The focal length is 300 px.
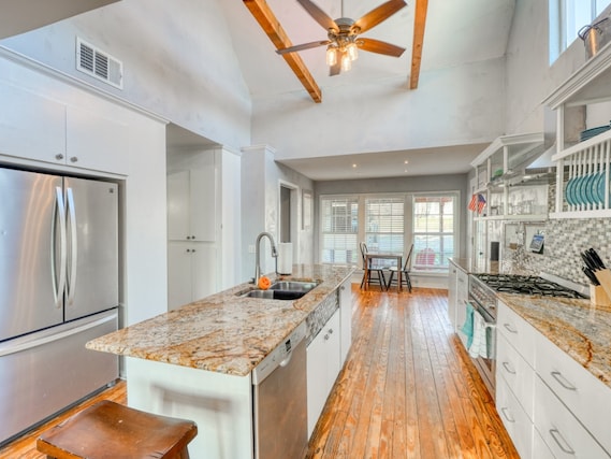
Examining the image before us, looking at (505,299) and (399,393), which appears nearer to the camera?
(505,299)

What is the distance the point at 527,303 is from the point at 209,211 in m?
3.49

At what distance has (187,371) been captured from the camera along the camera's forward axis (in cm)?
119

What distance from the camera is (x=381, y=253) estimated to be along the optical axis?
693cm

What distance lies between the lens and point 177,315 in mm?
1574

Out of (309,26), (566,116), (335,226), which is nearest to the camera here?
(566,116)

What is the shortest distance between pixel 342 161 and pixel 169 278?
10.6ft

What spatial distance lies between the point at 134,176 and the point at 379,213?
5.38 metres

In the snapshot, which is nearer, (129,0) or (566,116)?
(566,116)

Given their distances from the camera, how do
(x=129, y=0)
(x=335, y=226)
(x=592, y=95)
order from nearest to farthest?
(x=592, y=95), (x=129, y=0), (x=335, y=226)

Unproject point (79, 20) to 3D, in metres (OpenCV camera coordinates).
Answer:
(-1.68, -1.55, 2.21)

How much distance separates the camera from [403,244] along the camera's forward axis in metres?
6.76

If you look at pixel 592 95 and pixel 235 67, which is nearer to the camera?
pixel 592 95

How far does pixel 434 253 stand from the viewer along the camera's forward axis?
6.58 meters

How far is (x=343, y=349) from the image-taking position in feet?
8.93

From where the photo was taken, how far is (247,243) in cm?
460

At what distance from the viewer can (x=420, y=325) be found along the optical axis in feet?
13.5

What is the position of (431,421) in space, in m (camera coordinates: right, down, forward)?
(0.88, 1.35, 2.12)

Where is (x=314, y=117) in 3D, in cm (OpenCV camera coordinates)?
(13, -172, 462)

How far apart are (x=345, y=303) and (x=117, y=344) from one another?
1885 millimetres

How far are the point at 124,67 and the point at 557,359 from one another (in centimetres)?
355

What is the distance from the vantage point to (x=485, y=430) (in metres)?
2.02

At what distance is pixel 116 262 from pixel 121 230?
28cm
